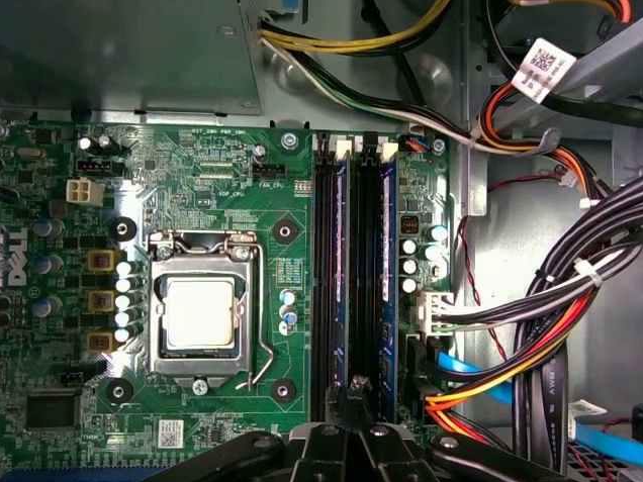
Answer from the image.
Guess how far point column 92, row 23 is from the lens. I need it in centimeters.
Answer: Its depth is about 12 cm.
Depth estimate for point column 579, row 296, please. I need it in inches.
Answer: 6 in or so.
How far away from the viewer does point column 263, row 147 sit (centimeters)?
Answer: Around 18 cm.
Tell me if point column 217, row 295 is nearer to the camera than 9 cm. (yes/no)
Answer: No.
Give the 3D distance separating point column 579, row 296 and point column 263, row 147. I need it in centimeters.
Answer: I get 14 cm.
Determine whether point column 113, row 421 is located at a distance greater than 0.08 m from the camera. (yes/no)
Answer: Yes.
